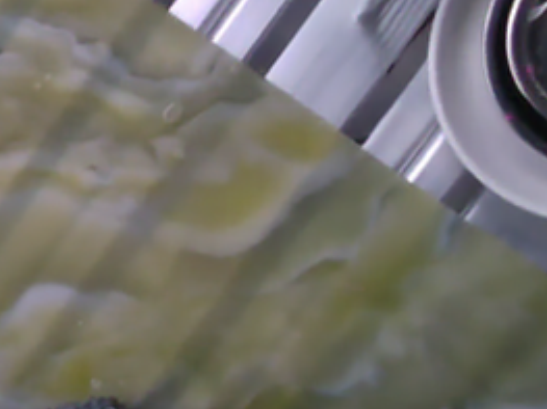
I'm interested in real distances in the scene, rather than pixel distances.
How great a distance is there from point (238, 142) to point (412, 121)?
0.057m

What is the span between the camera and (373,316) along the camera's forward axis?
31.4 cm

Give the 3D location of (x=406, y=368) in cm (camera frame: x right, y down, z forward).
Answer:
(4.3, 5.3, 31.3)

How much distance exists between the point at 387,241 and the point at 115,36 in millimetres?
114

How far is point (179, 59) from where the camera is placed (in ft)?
1.040

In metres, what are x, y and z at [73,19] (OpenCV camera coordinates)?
(-0.068, -0.063, 0.316)

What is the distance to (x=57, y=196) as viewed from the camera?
0.312 meters

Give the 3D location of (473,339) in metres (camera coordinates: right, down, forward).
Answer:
(0.063, 0.044, 0.315)

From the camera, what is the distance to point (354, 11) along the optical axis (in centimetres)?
32.1

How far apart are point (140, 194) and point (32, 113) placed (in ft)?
0.153

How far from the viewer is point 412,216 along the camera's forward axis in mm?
317

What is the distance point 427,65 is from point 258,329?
0.103 meters

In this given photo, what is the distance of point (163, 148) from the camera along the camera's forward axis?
315 millimetres

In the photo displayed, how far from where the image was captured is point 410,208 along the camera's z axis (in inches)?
12.48

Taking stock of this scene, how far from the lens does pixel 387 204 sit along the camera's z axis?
1.039 ft

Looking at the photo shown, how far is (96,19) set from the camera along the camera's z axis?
1.039 feet

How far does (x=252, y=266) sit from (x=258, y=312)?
0.015m

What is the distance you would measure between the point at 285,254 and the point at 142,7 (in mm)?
96
